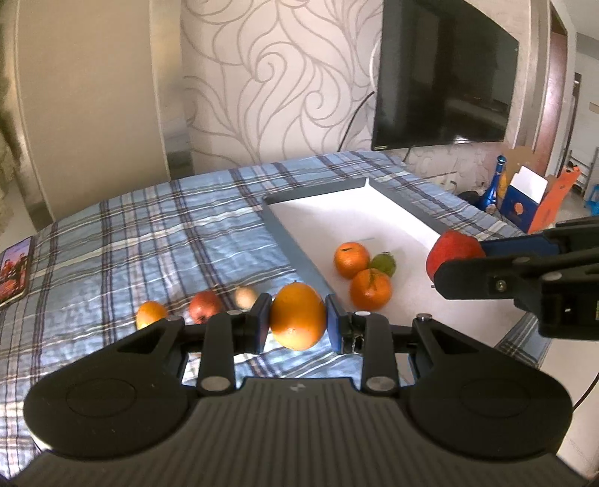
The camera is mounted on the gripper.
the blue bottle at pixel (494, 184) z distance from camera (m) ... 1.051
the dark TV at pixel (446, 71) z distance from camera (m) ... 0.661
the surface at (486, 63) z distance from camera (m) ... 0.724
